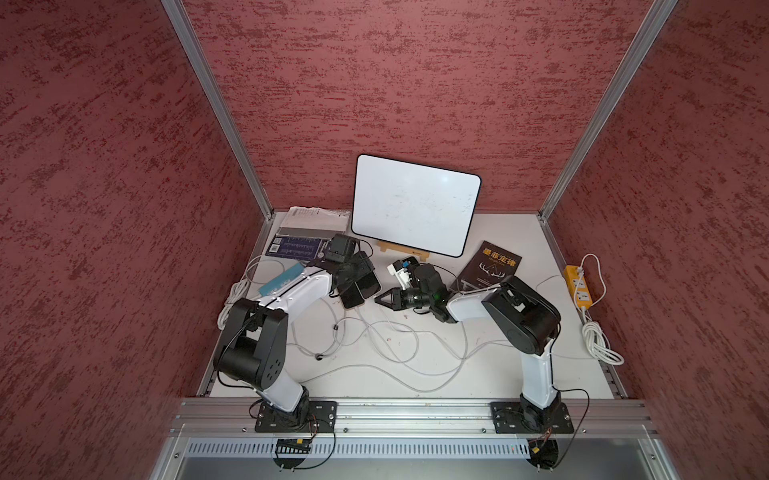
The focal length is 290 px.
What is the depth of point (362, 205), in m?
1.033
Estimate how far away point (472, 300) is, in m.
0.646
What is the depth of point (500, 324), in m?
0.564
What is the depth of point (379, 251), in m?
1.100
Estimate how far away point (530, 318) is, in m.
0.536
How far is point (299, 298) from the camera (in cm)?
54.3
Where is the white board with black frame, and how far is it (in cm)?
(425, 207), 98.2 cm
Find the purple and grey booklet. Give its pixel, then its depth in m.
(302, 230), 1.119 m
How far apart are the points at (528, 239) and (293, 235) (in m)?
0.916
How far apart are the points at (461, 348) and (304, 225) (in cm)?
73.1
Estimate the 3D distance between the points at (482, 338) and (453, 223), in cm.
37.1
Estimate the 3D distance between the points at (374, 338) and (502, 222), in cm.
71.9
